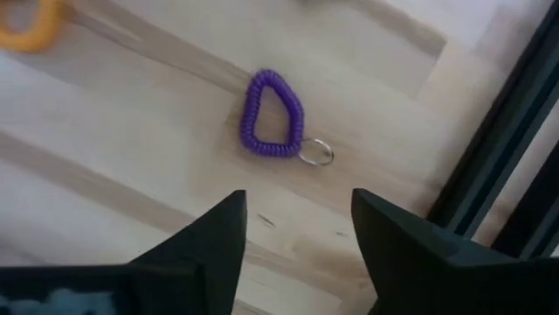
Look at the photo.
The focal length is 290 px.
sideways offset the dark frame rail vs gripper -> 5.0 in to the right
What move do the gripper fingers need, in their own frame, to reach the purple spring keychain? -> 0.6 in to the left, then 0.6 in up, then 3.3 in forward
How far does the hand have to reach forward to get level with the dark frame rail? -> 3.0 in
